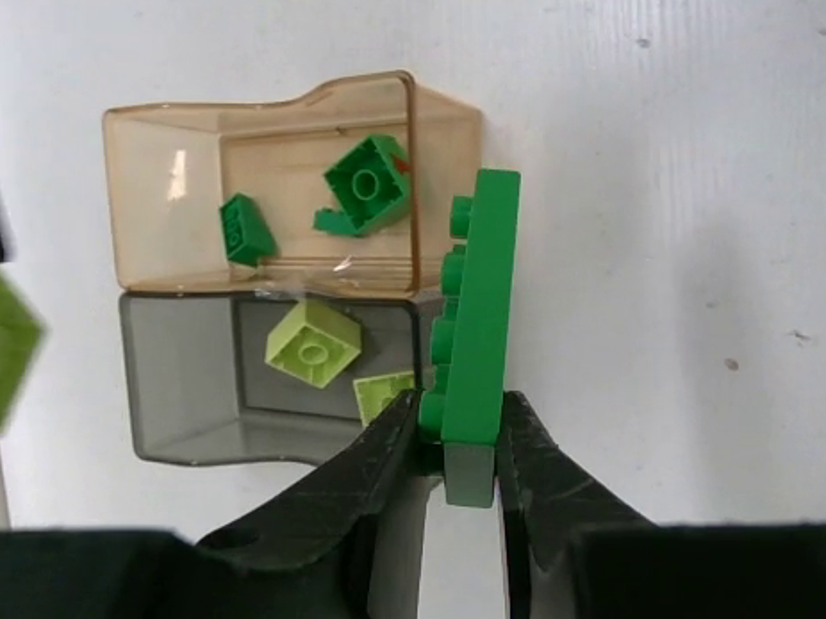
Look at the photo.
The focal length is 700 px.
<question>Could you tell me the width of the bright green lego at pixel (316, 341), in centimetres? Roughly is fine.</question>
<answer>approximately 4 cm</answer>
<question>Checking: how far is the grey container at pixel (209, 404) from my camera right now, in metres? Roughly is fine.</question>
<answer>approximately 0.36 m</answer>
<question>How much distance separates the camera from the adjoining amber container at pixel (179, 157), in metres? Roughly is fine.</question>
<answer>approximately 0.34 m</answer>
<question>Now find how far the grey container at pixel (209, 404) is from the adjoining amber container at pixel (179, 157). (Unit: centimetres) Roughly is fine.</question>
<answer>approximately 13 cm</answer>
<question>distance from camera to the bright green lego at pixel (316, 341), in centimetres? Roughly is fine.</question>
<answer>approximately 32 cm</answer>
